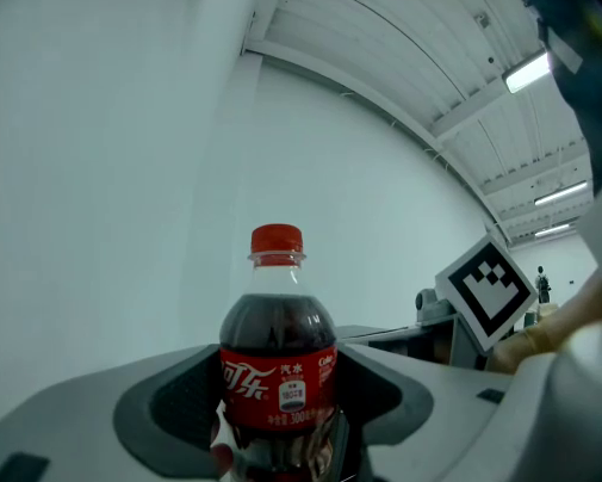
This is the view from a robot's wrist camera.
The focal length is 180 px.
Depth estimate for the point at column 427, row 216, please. The point at column 427, row 216 sits about 132.0 cm away.
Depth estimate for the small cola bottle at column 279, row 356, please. The small cola bottle at column 279, row 356 sits about 7.4 cm away.
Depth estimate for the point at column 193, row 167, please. The point at column 193, row 167 sits about 52.8 cm away.
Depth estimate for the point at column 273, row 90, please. The point at column 273, row 90 sits about 96.8 cm away.
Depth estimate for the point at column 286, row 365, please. The point at column 286, row 365 sits about 7.2 cm away.
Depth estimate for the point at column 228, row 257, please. The point at column 228, row 257 sits about 51.9 cm away.
